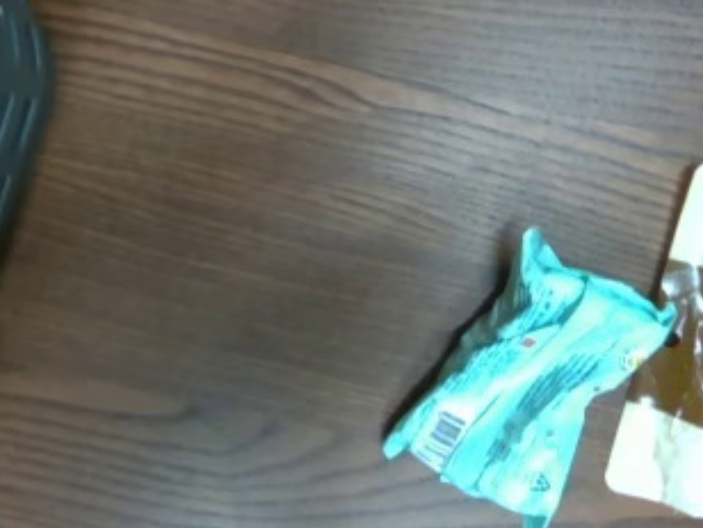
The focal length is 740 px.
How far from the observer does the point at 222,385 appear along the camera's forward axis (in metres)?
0.346

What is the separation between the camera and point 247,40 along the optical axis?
1.056ft

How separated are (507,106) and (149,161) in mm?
160

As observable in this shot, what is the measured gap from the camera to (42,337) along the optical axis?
0.346 metres

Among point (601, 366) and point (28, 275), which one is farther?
point (28, 275)

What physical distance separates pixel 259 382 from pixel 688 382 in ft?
0.643

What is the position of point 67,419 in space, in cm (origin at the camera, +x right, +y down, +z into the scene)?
(-13.2, 7.2, 35.2)

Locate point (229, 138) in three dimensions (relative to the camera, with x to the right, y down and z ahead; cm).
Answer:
(-5.4, -5.6, 32.9)

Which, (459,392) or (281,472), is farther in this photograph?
(281,472)

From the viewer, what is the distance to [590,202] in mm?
327

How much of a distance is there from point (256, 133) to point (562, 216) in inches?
5.55

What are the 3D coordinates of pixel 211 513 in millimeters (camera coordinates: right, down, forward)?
(-66, 117, 356)

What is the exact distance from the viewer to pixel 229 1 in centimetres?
32.0

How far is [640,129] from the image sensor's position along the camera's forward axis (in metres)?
0.322

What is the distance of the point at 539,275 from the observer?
0.301m

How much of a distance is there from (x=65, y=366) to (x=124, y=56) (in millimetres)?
143

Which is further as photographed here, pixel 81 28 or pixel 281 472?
pixel 281 472

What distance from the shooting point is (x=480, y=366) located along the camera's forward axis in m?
0.316

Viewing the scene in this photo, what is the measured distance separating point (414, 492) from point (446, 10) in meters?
0.220

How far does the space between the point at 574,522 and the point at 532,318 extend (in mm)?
114

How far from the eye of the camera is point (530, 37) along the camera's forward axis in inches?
12.50
